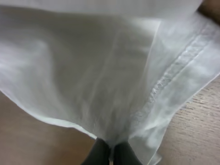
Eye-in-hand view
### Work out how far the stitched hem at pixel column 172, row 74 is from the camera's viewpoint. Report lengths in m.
0.094 m

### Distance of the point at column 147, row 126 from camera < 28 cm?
yes

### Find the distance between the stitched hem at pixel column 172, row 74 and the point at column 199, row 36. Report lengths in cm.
2.6 cm

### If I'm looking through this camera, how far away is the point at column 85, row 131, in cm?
14.8 cm

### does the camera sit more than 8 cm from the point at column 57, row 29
yes

